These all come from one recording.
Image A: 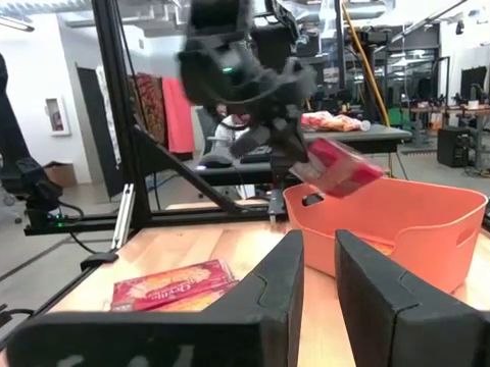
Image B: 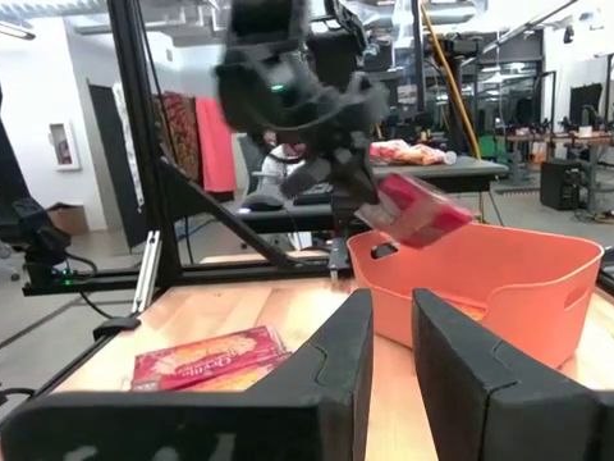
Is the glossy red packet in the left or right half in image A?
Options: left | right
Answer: left
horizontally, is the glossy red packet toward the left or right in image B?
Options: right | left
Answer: left
